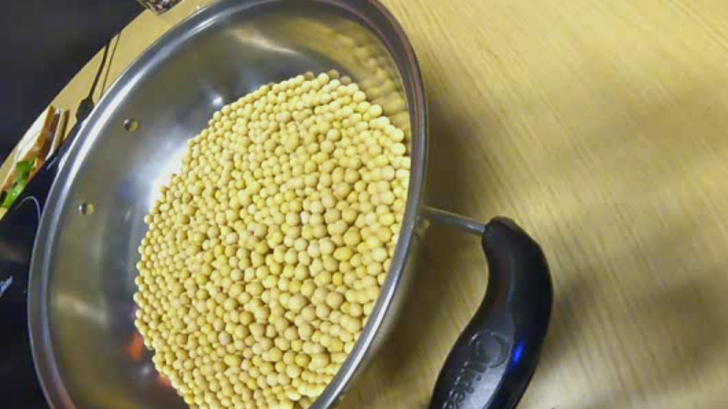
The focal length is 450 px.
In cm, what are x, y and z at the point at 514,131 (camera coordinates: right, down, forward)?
(6.8, -3.9, 19.0)

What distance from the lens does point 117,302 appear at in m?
0.246

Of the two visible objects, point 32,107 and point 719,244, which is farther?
point 32,107

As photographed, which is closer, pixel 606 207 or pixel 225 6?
pixel 606 207

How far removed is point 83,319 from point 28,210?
8.76 inches

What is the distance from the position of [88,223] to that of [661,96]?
340 mm

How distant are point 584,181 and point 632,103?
51 millimetres

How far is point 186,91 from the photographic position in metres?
0.264

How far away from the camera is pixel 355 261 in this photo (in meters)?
0.181

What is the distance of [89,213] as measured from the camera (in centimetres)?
25.8

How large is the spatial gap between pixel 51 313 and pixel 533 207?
279mm

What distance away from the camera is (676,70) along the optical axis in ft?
0.522

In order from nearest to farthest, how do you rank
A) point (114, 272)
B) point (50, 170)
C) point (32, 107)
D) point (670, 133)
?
point (670, 133) → point (114, 272) → point (50, 170) → point (32, 107)

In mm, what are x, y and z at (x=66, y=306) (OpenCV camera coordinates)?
(-190, 69, 225)

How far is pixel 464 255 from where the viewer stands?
0.178 metres

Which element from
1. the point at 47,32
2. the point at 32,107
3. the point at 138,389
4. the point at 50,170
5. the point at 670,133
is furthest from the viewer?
the point at 32,107

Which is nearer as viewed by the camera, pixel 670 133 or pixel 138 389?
pixel 670 133

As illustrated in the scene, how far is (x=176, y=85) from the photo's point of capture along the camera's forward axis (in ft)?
0.855

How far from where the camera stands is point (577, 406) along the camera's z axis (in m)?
0.130

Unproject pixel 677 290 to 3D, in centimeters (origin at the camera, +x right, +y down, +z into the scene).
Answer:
(11.5, 3.4, 12.9)

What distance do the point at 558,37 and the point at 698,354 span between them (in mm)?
181

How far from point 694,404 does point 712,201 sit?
3.49 inches

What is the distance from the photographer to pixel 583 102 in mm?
178
